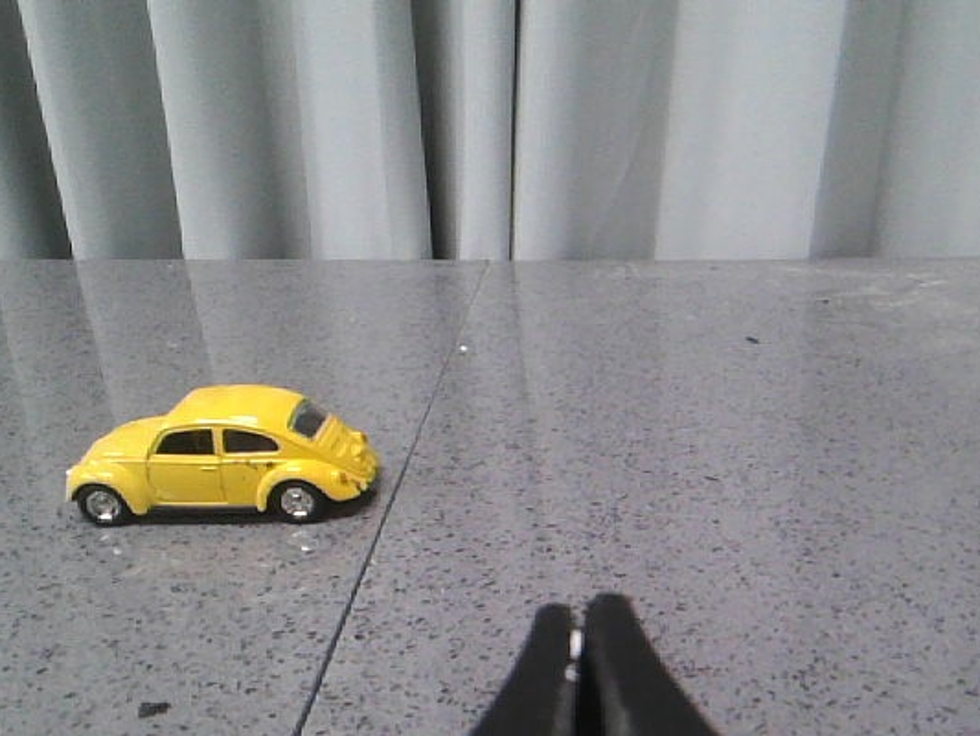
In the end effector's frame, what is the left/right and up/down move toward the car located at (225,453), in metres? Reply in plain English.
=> Aligning the claw with the car located at (225,453) in the tool frame takes 0.127m left and 0.052m down.
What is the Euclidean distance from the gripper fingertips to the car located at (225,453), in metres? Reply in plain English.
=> The distance separating the car located at (225,453) from the fingertips is 0.239m.
